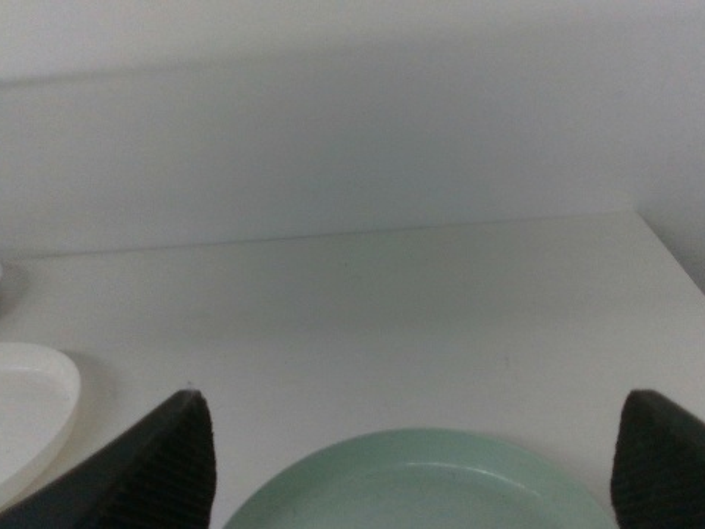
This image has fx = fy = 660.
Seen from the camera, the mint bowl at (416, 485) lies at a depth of 13.5 in.
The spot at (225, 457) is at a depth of 15.1 in.
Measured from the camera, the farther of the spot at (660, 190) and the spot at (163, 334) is the spot at (660, 190).
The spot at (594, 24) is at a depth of 22.1 in.
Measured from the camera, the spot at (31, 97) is 24.1 in away.
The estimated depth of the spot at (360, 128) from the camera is 24.0 in.
